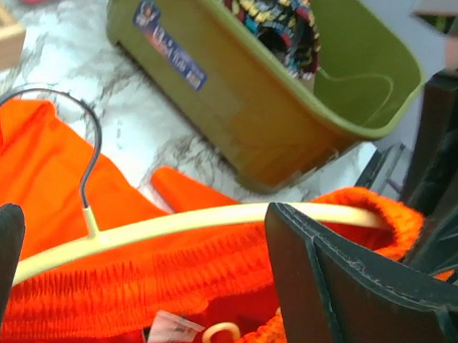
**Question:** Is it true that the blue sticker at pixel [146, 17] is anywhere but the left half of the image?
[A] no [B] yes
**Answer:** A

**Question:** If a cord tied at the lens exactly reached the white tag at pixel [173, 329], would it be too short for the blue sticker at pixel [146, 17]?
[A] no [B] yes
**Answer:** B

